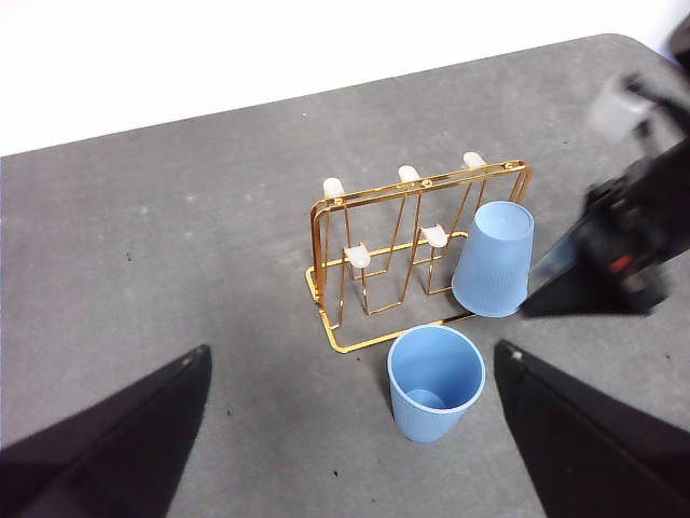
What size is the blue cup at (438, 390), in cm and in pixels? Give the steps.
Physical span ≈ 10.0 cm
Edge pixels: (430, 324), (444, 433)
Apparent span = √((444 − 430)² + (433 − 324)²) = 110 px
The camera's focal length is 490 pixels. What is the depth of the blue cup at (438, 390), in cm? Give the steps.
Depth = focal length × physical span ÷ apparent span = 490 × 10.0 ÷ 110 = 44.5 cm
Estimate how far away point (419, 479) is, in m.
0.465
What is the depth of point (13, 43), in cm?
64.2
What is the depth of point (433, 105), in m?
0.860
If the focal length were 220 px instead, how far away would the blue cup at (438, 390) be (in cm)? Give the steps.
Depth = focal length × physical span ÷ apparent span = 220 × 10.0 ÷ 110 = 20.0 cm
